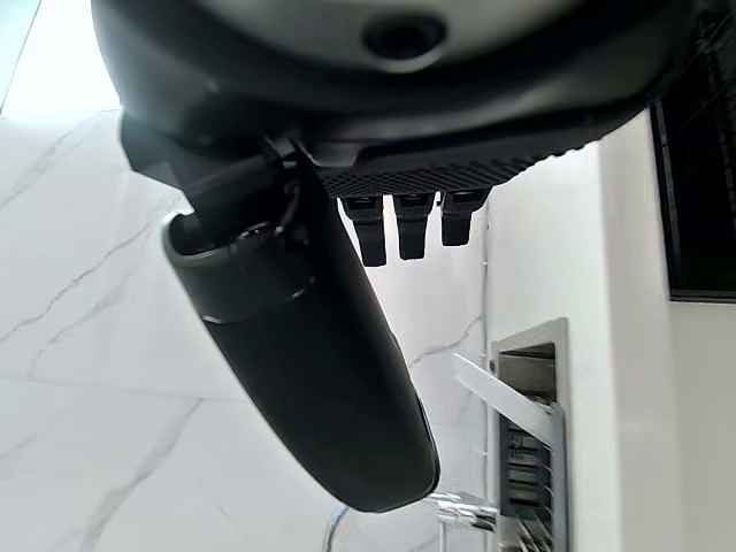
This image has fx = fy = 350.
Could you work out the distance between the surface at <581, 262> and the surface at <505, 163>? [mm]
231
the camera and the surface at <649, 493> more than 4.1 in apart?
Yes
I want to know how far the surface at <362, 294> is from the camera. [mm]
61
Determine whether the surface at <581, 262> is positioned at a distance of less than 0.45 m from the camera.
Yes
